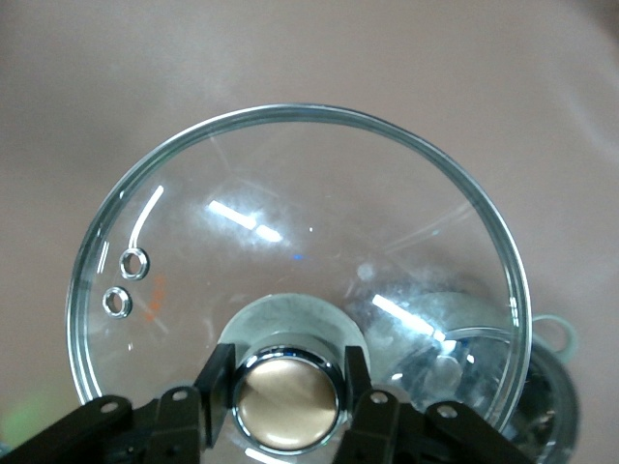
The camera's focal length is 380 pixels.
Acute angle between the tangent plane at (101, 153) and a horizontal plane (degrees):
0
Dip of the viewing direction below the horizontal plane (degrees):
82
